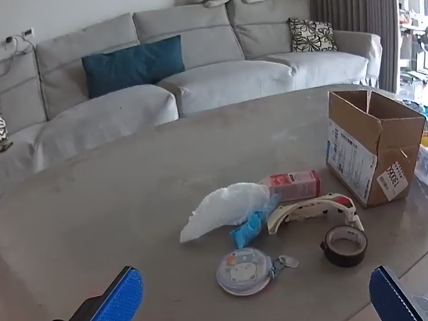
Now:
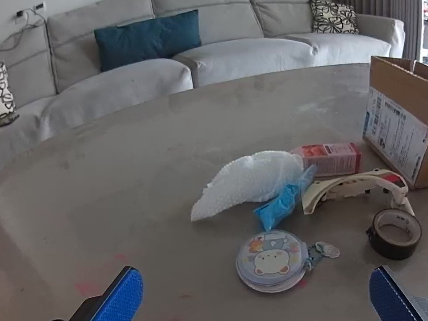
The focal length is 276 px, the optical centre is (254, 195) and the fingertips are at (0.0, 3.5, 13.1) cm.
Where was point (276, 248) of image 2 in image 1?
[246, 262]
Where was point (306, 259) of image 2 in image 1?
[270, 269]
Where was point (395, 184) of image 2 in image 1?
[344, 205]
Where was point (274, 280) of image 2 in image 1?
[246, 286]
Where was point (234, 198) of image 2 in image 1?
[214, 223]
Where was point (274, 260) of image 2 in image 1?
[245, 270]
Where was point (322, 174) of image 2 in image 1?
[287, 199]
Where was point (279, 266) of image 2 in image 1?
[249, 275]
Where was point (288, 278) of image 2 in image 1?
[256, 284]
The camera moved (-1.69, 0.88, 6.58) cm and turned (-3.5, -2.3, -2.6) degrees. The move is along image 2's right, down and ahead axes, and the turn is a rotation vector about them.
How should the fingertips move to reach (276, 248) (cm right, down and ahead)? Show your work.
In image 1: (246, 262)
Lens distortion: small
With the camera's turn undone = (246, 262) rotated by (3.5, 2.3, 2.6) degrees = (255, 244)
Shift in x = 255 - 276 = -21 px
Pixels from centre = 255 - 254 = 1 px
Depth = (focal length · move right - pixels from centre · move ahead) / shift = (276 · (-1.69) - 1 · 6.58) / (-21) = (-466.44 - 6.58) / (-21) = -473.02 / (-21) = 22.5 cm
Right of the camera ≈ 1.8 cm
Down from the camera ≈ 4.5 cm
Offset = (right, down, depth) - fingertips = (1.8, 4.5, 22.5) - (0.0, 3.5, 13.1) = (1.8, 1.0, 9.4) cm
If I closed now, would that point be between the fingertips? no
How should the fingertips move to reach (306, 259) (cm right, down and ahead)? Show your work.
In image 1: (270, 269)
Lens distortion: small
With the camera's turn undone = (270, 269) rotated by (3.5, 2.3, 2.6) degrees = (278, 252)
Shift in x = 278 - 306 = -28 px
Pixels from centre = 278 - 254 = 24 px
Depth = (focal length · move right - pixels from centre · move ahead) / shift = (276 · (-1.69) - 24 · 6.58) / (-28) = (-466.44 - 157.92) / (-28) = -624.36 / (-28) = 22.3 cm
Right of the camera ≈ 4.4 cm
Down from the camera ≈ 5.4 cm
Offset = (right, down, depth) - fingertips = (4.4, 5.4, 22.3) - (0.0, 3.5, 13.1) = (4.4, 1.9, 9.2) cm
If I closed now, would that point be between the fingertips? no
